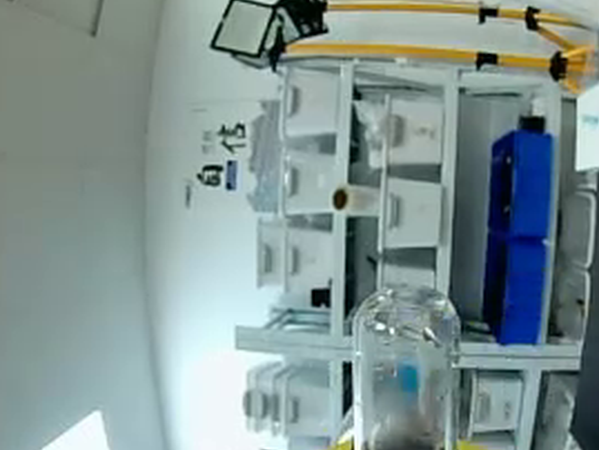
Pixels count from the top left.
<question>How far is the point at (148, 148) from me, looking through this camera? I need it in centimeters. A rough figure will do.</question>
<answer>approximately 268 centimeters</answer>
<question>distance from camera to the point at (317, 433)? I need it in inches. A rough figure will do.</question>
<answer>approximately 79 inches</answer>
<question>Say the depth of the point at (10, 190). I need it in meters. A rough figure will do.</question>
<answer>approximately 1.71 meters</answer>
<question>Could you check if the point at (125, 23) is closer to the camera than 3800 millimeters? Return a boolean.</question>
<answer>true</answer>
